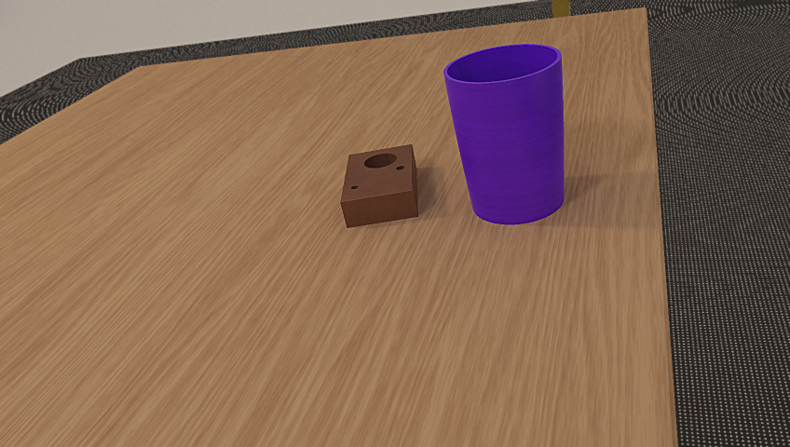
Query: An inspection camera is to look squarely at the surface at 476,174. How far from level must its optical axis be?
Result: Roughly 4 degrees
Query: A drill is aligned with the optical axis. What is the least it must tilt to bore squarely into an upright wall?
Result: Roughly 29 degrees
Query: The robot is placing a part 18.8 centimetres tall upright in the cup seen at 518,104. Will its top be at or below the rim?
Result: No
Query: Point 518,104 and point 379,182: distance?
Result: Roughly 12.4 centimetres
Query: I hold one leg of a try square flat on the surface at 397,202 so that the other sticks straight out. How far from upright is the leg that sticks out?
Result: Roughly 90 degrees
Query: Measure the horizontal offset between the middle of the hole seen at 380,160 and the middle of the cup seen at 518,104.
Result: Roughly 10.7 centimetres
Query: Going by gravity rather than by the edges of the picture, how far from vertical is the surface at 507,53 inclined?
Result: Roughly 1 degree
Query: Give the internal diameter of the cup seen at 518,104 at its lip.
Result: Roughly 6.6 centimetres
